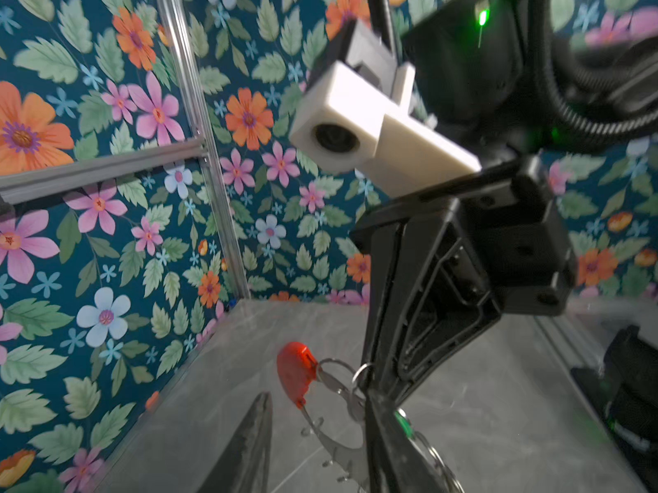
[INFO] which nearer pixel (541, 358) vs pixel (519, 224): Pixel (519, 224).
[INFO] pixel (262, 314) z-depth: 70.4 centimeters.
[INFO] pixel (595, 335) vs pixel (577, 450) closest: Pixel (577, 450).
